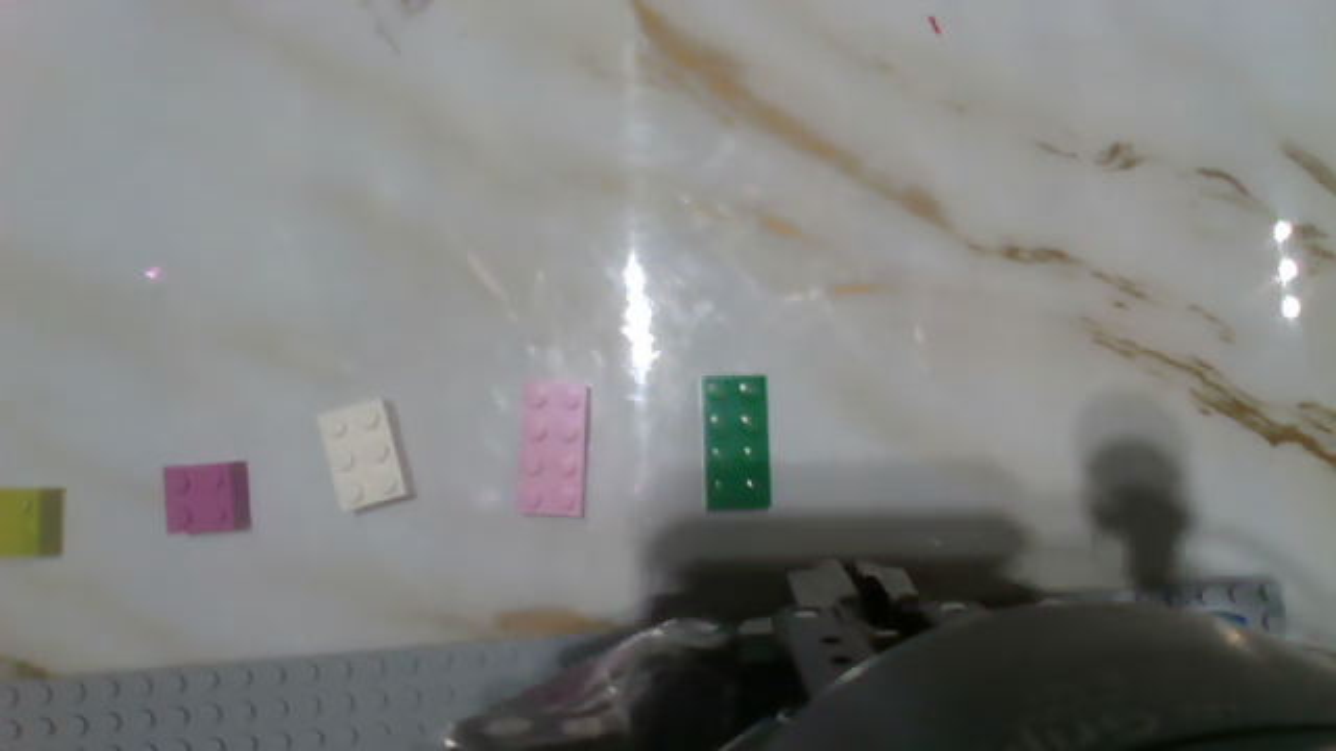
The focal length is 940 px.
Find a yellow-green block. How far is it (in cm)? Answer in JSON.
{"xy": [32, 520], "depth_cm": 22.4}
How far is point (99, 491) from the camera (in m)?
0.225
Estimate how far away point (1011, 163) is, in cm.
24.0
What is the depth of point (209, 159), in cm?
23.4
